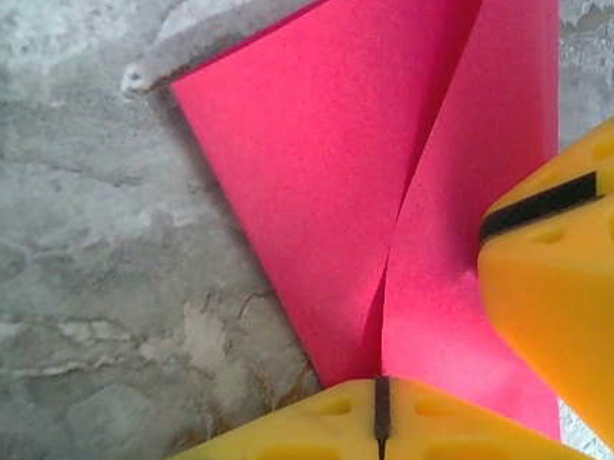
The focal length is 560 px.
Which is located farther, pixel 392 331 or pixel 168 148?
pixel 392 331

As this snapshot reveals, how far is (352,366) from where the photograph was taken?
0.295 feet

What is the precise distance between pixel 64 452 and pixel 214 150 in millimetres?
39

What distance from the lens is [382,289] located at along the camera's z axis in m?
0.090

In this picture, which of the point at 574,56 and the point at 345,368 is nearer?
the point at 345,368

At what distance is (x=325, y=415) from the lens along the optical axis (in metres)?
0.077

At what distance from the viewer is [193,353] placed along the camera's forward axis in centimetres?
7.6

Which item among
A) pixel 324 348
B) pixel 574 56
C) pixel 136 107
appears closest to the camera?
pixel 136 107

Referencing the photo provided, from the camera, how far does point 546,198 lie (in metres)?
0.091

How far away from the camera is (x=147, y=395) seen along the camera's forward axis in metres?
0.073

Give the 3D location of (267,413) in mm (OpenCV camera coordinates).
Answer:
(-6, 27, 85)

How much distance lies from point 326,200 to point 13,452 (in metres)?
0.047

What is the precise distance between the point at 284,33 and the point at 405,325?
0.166 feet

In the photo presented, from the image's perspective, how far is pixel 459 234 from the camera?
0.318 feet

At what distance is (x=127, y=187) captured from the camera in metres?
0.067

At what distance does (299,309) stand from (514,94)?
57 millimetres

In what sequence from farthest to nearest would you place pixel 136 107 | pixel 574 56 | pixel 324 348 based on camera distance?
pixel 574 56
pixel 324 348
pixel 136 107

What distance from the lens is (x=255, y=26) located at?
7.2 centimetres

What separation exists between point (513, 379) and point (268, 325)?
6.1cm

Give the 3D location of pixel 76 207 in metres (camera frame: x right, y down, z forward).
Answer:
(-0.025, -0.003, 0.064)

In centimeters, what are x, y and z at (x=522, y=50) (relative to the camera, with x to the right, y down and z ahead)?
(4.1, -3.4, 10.0)

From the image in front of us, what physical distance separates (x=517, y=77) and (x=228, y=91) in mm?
59

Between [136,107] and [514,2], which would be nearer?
[136,107]
